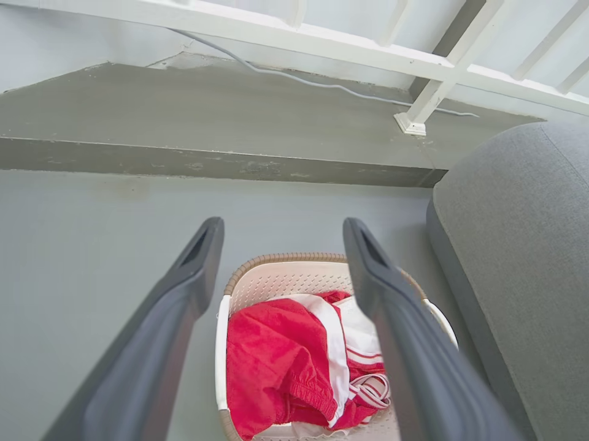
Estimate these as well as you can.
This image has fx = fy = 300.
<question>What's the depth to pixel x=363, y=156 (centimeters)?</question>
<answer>68.7</answer>
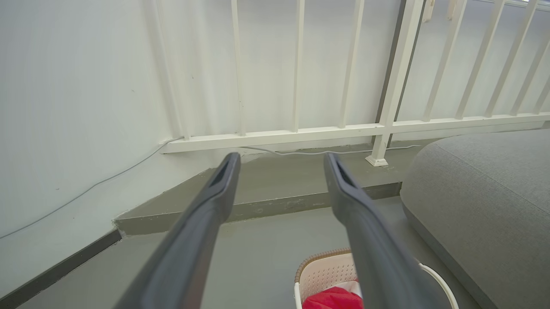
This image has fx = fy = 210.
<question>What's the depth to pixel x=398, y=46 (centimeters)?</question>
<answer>75.2</answer>
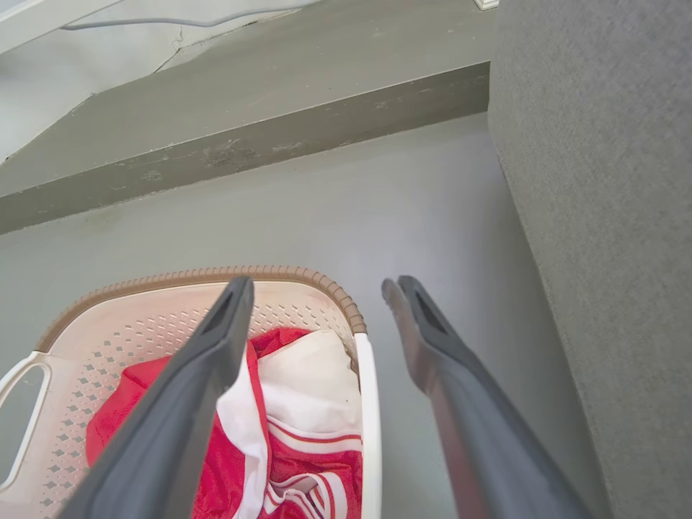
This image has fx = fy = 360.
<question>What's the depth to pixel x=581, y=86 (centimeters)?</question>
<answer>16.7</answer>
